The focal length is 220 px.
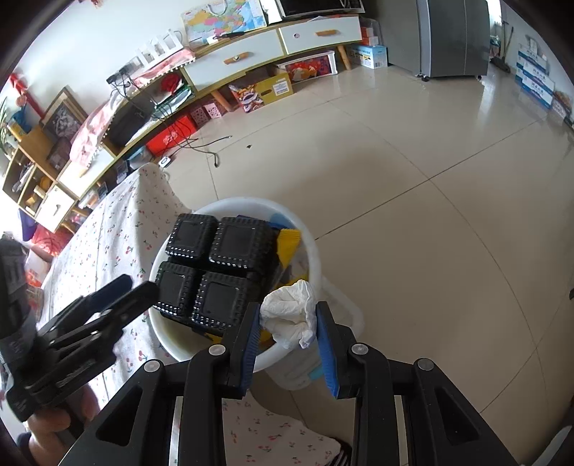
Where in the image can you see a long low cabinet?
(251, 50)

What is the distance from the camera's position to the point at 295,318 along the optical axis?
11.2 cm

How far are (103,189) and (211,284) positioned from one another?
4.038 ft

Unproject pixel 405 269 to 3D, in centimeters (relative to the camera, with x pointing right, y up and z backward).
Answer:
(26.4, -3.8, -45.0)

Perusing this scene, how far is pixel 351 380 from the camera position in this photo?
0.063m

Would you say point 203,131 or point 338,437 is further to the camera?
point 203,131

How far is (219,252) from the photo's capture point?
18.6 cm

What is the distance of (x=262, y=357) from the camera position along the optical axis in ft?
0.528

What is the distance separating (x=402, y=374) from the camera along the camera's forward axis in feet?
0.210

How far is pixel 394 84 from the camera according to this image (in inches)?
31.21

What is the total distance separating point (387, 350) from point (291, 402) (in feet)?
0.750

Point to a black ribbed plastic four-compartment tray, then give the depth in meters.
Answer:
(215, 269), 0.194 meters

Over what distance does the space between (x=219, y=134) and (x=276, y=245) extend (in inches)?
37.06

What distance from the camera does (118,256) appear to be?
0.254m

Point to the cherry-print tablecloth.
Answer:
(118,229)

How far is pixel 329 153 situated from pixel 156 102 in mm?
895

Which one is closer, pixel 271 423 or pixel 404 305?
pixel 271 423

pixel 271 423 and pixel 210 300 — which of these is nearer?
pixel 210 300

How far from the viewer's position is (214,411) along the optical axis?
0.046 meters

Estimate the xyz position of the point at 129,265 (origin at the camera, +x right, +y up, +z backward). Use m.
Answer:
(-0.209, -0.017, -0.237)

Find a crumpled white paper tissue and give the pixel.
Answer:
[290, 315]

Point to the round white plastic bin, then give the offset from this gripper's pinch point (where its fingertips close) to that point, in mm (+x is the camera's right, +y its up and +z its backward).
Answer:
[309,254], offset (17, 35, -65)
